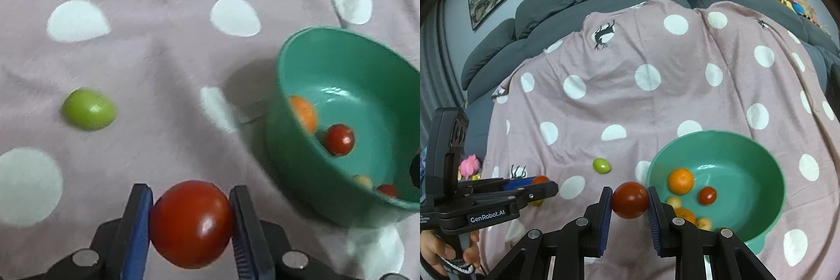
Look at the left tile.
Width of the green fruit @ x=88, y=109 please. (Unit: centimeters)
I'd put it at 4.3 cm.
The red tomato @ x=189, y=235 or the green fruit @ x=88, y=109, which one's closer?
the red tomato
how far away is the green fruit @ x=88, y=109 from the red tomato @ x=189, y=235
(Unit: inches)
approx 7.6 in
